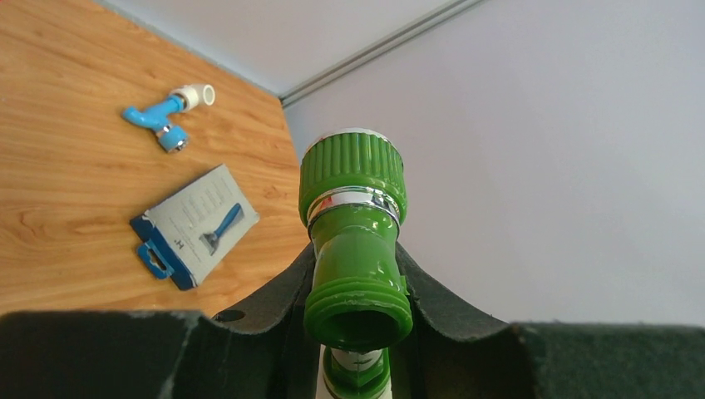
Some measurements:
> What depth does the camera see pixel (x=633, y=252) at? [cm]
around 69.5 cm
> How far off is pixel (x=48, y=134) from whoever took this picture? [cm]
around 39.4 cm
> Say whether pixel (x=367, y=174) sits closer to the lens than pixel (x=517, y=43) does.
yes
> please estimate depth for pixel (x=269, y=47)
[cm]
around 78.5 cm
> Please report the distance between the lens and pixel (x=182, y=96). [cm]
around 56.9 cm
